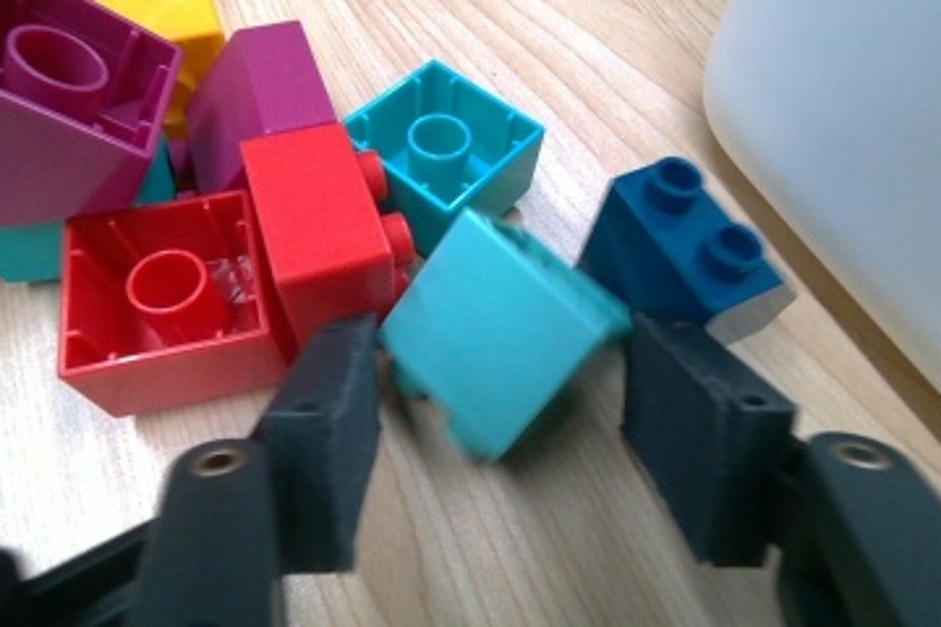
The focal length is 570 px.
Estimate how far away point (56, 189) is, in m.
0.093
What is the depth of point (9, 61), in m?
0.085
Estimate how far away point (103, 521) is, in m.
0.096
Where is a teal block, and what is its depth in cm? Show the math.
Pixel: (500, 320)
Opposite edges: (428, 262), (558, 392)
Apparent size = √((558 - 428)² + (392 - 262)²) = 184 px
Physical size ≈ 2.7 cm
Depth = focal length · physical size / apparent size = 570 · 2.7 / 184 = 8.4 cm
